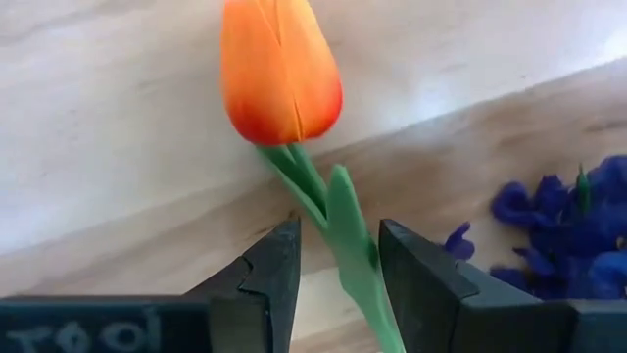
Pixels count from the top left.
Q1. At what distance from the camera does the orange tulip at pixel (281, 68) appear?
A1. 3.1 inches

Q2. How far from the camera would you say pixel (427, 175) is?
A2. 4.7 inches

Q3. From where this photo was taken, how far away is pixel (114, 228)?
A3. 4.5 inches

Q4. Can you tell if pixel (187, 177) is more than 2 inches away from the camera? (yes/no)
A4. yes

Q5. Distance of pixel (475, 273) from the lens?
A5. 2.7 inches

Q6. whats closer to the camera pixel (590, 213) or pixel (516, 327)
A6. pixel (516, 327)

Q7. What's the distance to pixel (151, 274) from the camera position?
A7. 4.7 inches

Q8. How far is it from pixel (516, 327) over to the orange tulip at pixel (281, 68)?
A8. 2.8 inches

